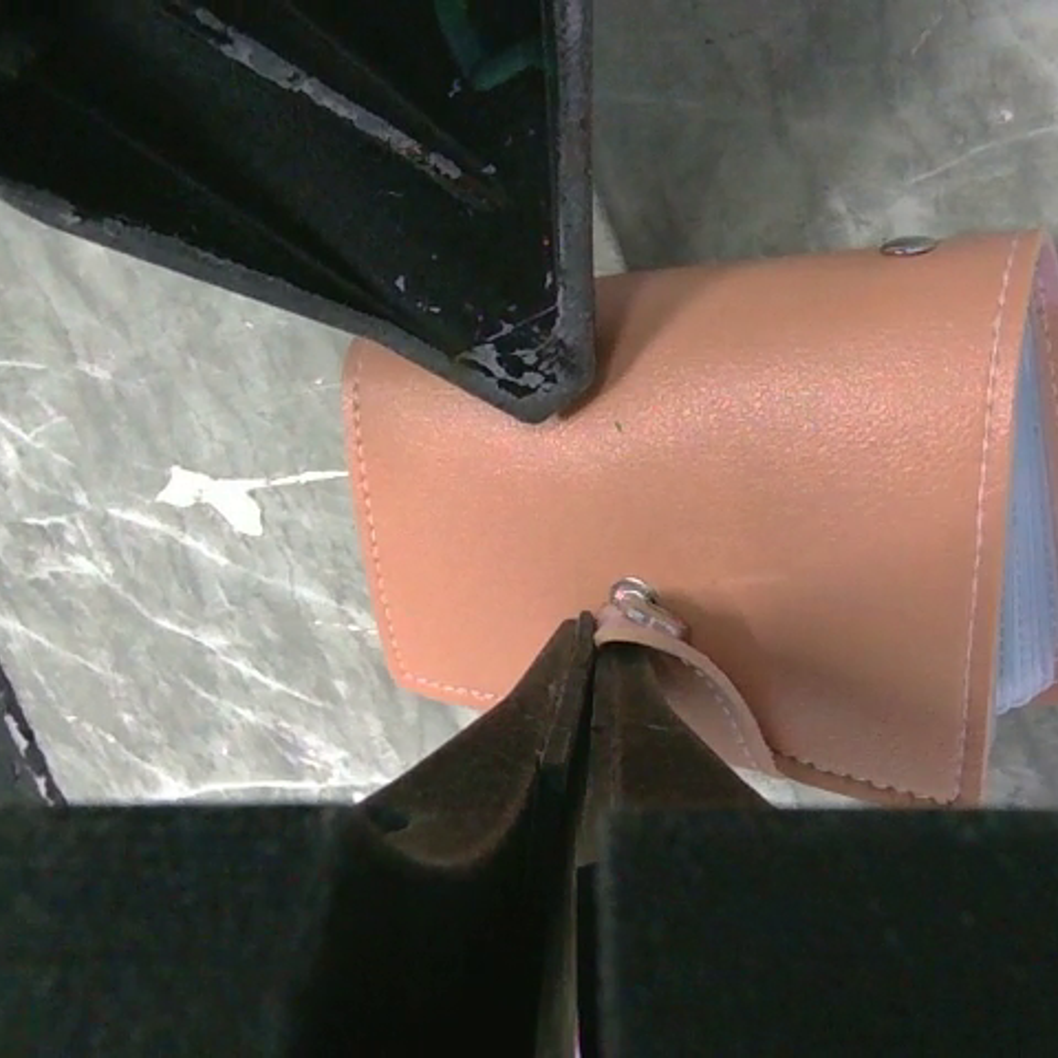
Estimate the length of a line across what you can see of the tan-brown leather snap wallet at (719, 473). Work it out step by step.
True size ≈ 7.3 cm
Edges: (697, 267), (751, 764)
Size in pixels = √((751 − 697)² + (764 − 267)²) = 500 px
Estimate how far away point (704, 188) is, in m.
0.145
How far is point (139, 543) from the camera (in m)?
0.238
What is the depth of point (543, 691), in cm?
11.1
